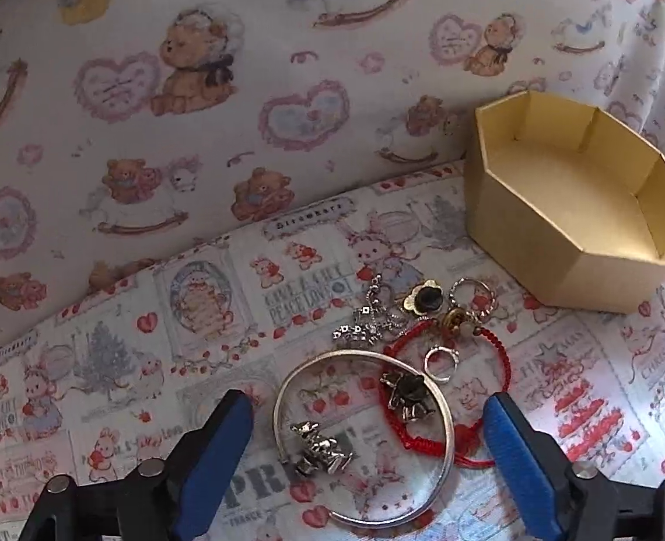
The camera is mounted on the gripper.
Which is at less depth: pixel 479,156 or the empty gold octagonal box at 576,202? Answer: pixel 479,156
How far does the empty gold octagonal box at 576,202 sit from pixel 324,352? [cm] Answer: 15.8
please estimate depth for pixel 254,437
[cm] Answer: 11.4
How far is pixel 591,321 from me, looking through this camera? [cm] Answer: 12.9
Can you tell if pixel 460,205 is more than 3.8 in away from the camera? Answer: yes
